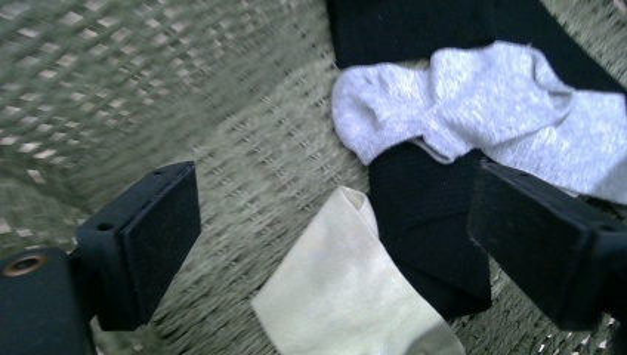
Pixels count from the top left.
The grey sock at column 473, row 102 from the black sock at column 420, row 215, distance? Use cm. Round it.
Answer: Around 7 cm, point to point.
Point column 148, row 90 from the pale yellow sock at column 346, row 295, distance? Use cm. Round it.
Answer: Around 17 cm, point to point.
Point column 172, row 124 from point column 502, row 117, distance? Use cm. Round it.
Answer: Around 20 cm, point to point.
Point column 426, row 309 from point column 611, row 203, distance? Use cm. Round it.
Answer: Around 13 cm, point to point.
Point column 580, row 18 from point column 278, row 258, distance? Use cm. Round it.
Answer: Around 27 cm, point to point.
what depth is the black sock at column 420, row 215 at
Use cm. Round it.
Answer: The black sock at column 420, row 215 sits about 18 cm away.
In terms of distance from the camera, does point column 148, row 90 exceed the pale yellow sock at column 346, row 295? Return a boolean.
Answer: True
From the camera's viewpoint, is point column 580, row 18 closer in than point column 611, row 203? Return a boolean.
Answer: False
